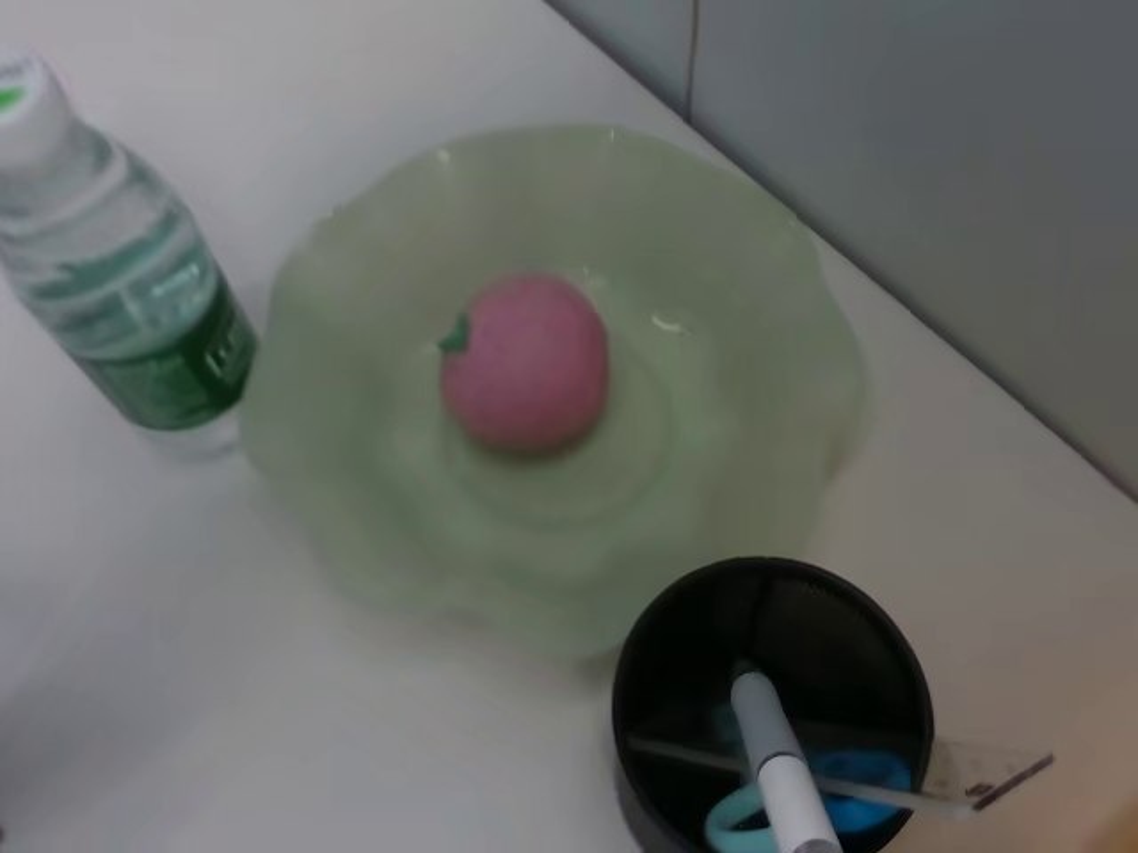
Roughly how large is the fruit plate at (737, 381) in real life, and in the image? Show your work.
True span ~ 21.2 cm
Edges: (271, 305), (835, 460)
Apparent span = sqrt((835 - 271)**2 + (460 - 305)**2) = 585 px
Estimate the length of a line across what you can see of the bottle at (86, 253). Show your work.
True span ~ 5.9 cm
Edges: (26, 307), (164, 184)
Apparent span = sqrt((164 - 26)**2 + (307 - 184)**2) = 185 px
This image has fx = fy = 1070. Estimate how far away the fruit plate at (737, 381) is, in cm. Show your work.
Depth = focal length * true span / apparent span = 1070 * 21.2 / 585 = 38.8 cm
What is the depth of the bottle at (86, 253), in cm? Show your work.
Depth = focal length * true span / apparent span = 1070 * 5.9 / 185 = 34.1 cm
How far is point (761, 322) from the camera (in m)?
0.41
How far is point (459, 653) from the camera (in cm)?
39.2
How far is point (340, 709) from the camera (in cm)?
38.4
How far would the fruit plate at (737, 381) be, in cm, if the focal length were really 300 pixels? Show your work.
Depth = focal length * true span / apparent span = 300 * 21.2 / 585 = 10.9 cm
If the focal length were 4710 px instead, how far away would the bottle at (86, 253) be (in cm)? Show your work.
Depth = focal length * true span / apparent span = 4710 * 5.9 / 185 = 150.2 cm
